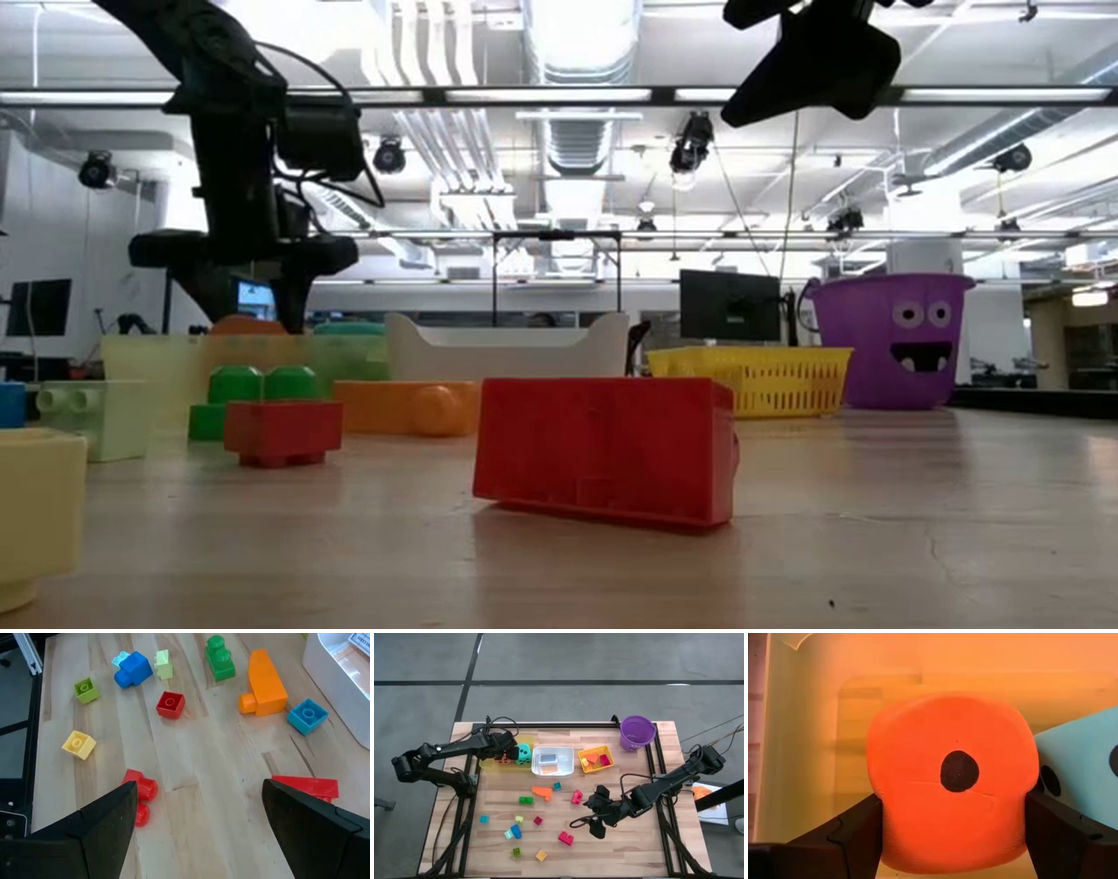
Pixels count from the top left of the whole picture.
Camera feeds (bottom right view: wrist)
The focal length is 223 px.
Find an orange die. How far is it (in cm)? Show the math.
Position in the image: (952, 779)
Opposite edges: (877, 794), (1038, 768)
Span in the image = sqrt((1038 - 877)^2 + (794 - 768)^2) = 163 px
Physical span: about 6.5 cm
Distance from the camera = focal length * physical span / span in the image = 223 * 6.5 / 163 = 8.9 cm
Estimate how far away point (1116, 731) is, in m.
0.09
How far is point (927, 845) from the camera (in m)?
0.09
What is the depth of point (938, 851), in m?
0.09
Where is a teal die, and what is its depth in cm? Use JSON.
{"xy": [1099, 783], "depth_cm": 8.9}
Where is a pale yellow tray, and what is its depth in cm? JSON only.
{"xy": [799, 735], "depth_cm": 18.2}
